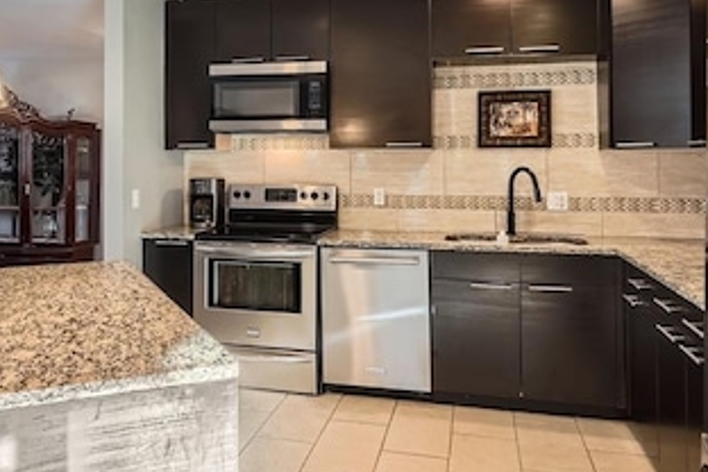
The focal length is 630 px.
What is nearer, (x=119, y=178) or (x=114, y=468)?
(x=114, y=468)

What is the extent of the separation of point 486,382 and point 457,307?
414 mm

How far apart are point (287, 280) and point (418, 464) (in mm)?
1210

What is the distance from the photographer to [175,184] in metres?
4.16

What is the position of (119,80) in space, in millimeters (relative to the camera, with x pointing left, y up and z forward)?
(1330, 877, 3366)

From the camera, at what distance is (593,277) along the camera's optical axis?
11.2 feet

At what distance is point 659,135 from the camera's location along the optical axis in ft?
10.9

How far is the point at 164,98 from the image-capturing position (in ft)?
12.8

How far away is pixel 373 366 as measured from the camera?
3.67 meters

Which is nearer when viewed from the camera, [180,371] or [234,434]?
[180,371]

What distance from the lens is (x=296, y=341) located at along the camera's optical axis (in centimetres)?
371

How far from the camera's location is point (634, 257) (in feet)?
10.2

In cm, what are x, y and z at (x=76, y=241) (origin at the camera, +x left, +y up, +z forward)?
(245, -4, 536)

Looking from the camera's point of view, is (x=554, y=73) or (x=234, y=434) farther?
(x=554, y=73)

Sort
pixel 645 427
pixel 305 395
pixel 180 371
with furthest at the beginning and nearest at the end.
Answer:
pixel 305 395 → pixel 645 427 → pixel 180 371

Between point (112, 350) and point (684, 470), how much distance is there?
2.22 metres

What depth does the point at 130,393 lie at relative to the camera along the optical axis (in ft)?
4.47

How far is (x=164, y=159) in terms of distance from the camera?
3994mm

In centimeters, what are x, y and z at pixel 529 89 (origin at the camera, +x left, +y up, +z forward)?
(-105, 90, 389)

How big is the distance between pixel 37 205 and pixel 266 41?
2.87 m

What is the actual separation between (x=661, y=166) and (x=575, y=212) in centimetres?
52

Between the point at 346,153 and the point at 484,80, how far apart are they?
972 mm

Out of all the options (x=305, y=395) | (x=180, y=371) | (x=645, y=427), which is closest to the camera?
(x=180, y=371)
